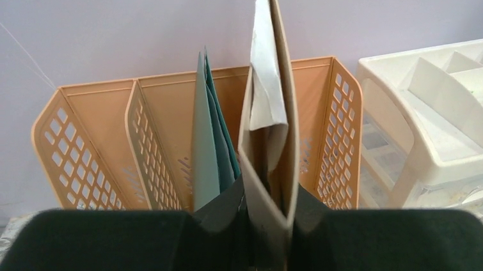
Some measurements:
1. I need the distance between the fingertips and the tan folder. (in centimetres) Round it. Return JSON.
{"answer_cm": 6}
